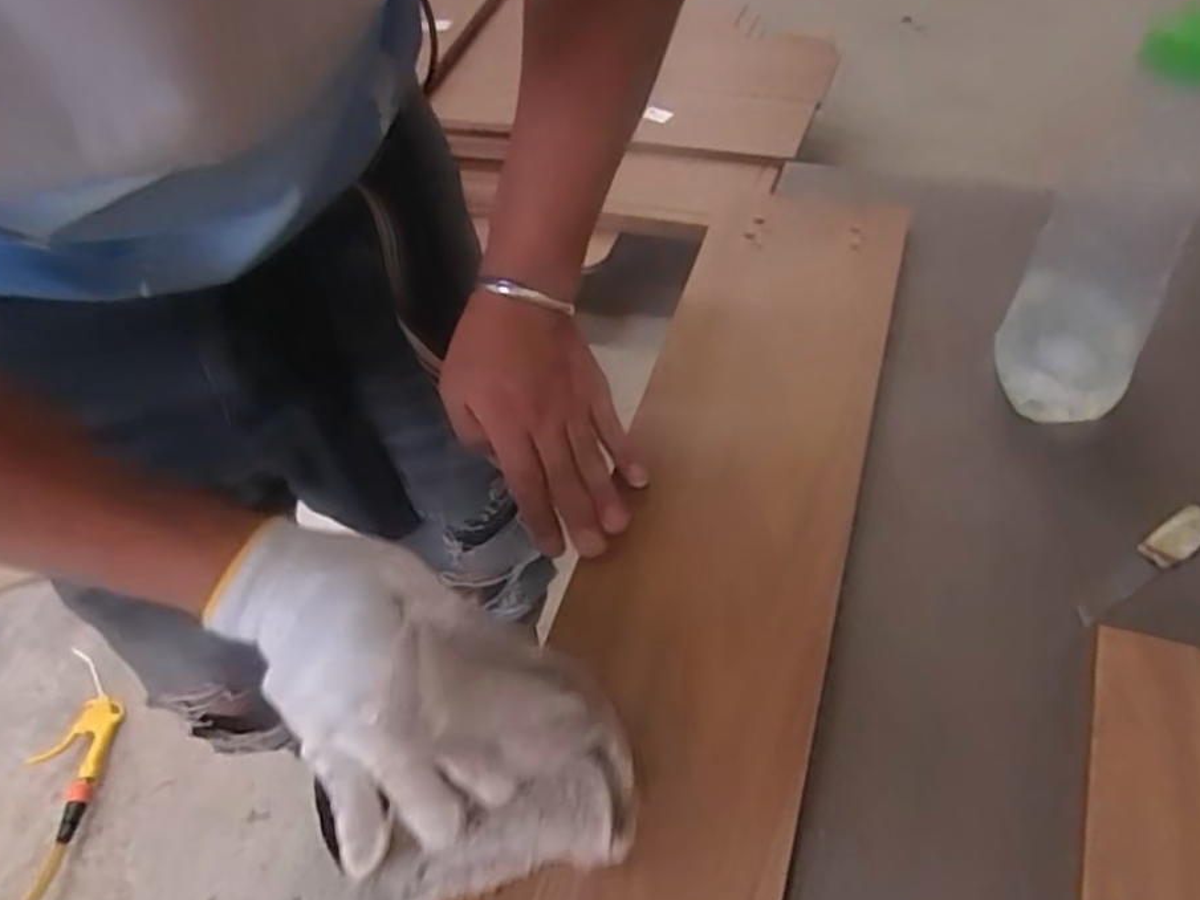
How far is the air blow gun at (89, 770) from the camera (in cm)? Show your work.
Endpoints: (77, 648), (59, 845)
Real size ≈ 27.8 cm
Apparent size = √((77 - 59)² + (845 - 648)²) = 198 px
Focal length ≈ 830 px
Depth = focal length × real size / apparent size = 830 × 27.8 / 198 = 116.5 cm
